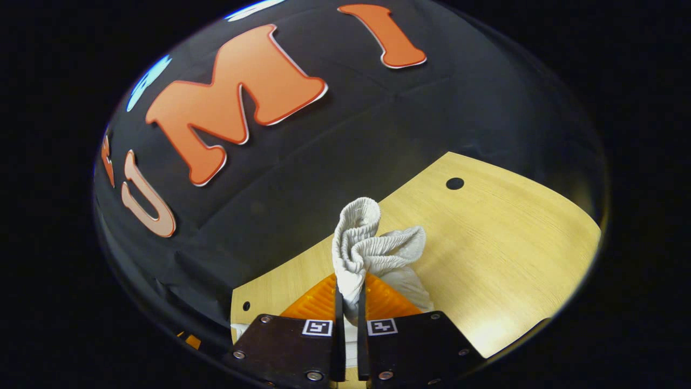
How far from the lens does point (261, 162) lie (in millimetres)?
319

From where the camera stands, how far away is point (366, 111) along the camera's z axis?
1.063ft

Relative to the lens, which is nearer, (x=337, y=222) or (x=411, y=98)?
(x=411, y=98)

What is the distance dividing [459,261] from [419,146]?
0.353 m

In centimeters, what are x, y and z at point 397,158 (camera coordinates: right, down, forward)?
(13.6, -12.4, 43.8)

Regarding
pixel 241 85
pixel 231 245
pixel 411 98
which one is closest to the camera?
pixel 241 85

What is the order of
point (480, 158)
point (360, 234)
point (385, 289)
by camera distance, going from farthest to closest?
point (480, 158)
point (360, 234)
point (385, 289)

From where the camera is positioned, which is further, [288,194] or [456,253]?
[288,194]

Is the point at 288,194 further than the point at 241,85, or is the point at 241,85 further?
the point at 288,194

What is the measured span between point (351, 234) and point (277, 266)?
0.530m

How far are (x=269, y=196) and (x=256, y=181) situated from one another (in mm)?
55

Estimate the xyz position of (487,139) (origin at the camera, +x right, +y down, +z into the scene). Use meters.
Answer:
(0.511, -0.247, 0.435)

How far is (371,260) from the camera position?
142mm

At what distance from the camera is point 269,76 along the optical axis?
21.4 cm

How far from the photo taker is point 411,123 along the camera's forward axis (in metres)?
0.378

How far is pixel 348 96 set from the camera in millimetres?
290

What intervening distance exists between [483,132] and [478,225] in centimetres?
42.6

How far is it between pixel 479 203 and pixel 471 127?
33.7cm

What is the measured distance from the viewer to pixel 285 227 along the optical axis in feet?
1.491

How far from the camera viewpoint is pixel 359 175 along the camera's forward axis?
43.3 cm

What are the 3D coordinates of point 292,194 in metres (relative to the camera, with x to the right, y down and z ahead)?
(-0.131, -0.012, 0.396)

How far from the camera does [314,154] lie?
0.352 meters

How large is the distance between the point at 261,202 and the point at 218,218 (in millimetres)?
140
